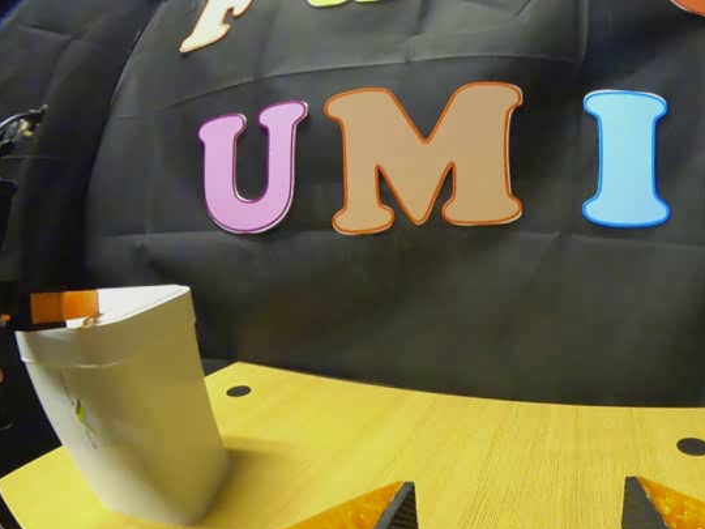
[request] Checking: how far is the desktop @ x=494, y=476 from my camera right now? Spell it out.
[reply] Eighteen inches
[request] What's the range from the camera to the spot at x=336, y=251? Spell it out.
[reply] Thirty-five inches
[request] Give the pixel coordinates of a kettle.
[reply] No kettle in view
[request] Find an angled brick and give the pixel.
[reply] Not found
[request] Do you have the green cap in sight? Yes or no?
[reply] No
